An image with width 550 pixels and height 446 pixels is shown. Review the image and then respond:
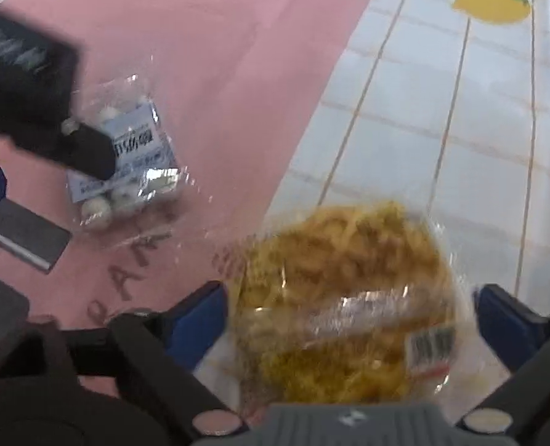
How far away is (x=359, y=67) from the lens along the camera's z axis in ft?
0.837

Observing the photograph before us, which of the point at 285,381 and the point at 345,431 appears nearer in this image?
the point at 345,431

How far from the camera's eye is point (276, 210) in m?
0.212

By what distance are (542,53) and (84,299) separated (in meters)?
0.313

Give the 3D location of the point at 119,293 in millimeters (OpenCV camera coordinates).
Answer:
(-69, 32, 195)

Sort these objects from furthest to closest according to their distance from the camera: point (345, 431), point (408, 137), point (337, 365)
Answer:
point (408, 137) > point (337, 365) > point (345, 431)

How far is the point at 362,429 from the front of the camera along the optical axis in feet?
0.188

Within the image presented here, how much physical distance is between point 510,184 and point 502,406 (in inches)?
7.25

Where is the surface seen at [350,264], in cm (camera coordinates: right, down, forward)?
(2.2, 1.3, 13.7)

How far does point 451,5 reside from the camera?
28.6 cm

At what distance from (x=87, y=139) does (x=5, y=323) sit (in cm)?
10.5

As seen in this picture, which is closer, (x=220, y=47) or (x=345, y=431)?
(x=345, y=431)

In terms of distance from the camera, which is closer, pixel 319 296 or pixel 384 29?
pixel 319 296

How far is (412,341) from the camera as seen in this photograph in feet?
0.408

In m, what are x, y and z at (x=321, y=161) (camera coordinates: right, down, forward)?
(0.022, -0.030, 0.224)

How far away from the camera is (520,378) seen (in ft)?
0.211

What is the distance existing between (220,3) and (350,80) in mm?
113

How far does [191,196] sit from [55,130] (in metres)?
0.097

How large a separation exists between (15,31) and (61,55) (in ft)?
0.051

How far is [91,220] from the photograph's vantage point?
0.663 feet

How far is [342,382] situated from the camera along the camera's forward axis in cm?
12.5

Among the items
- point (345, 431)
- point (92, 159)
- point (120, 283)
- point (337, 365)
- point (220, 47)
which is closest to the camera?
point (345, 431)

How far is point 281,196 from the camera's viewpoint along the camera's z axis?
216 millimetres
